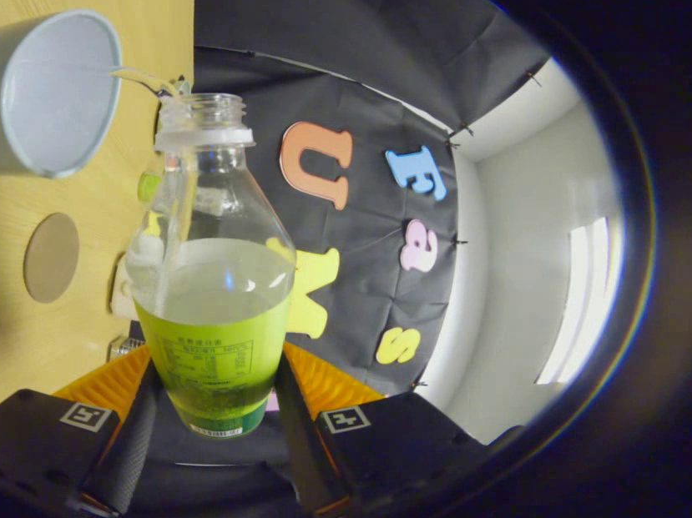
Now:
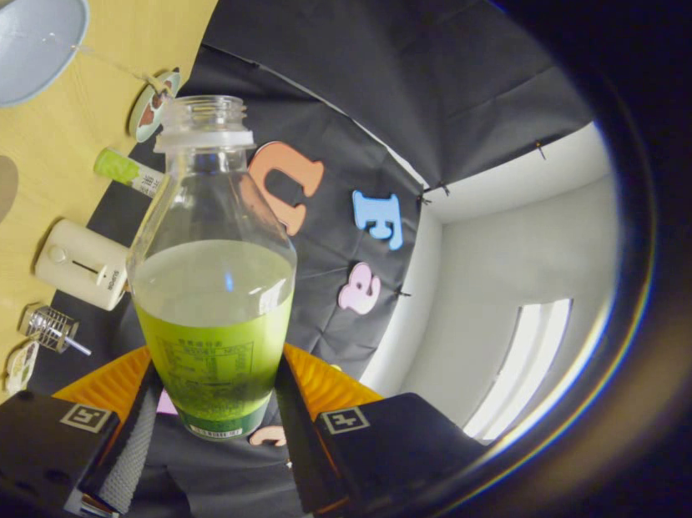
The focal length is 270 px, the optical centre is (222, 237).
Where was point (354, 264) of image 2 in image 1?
[407, 222]
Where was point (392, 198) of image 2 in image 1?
[423, 150]
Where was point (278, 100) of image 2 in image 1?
[284, 82]
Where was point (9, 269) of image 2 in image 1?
[88, 316]
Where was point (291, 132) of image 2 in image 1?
[308, 109]
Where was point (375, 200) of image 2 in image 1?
[408, 156]
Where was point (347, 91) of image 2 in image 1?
[345, 57]
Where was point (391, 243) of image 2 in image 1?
[435, 194]
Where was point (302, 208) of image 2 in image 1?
[343, 181]
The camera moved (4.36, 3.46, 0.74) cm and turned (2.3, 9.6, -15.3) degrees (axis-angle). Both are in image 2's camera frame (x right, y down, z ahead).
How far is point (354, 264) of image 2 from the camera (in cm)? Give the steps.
In image 1: (407, 222)
Lens distortion: too large to triangulate
Depth ≈ 100.3 cm
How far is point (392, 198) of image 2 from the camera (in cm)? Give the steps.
In image 1: (423, 150)
Lens distortion: too large to triangulate
Depth ≈ 109.8 cm
